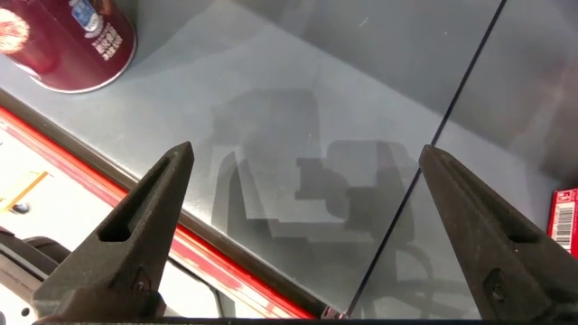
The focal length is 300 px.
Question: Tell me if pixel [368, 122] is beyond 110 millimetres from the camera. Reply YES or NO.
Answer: YES

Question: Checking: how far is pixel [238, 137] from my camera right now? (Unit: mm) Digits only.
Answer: 180

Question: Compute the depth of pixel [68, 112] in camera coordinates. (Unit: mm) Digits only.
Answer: 178

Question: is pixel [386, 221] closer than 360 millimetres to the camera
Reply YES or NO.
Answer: YES

